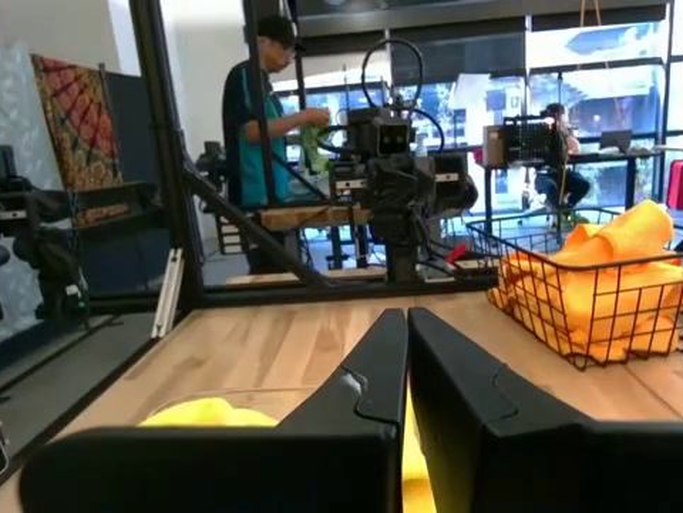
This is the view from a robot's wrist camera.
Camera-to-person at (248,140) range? 1.86 metres
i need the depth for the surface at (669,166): 4.12 metres
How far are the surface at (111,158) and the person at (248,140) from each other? 2.02 metres
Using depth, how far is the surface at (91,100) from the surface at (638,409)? 3.63 metres
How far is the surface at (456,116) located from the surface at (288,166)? 2.85 metres
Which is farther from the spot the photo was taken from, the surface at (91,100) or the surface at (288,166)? the surface at (91,100)
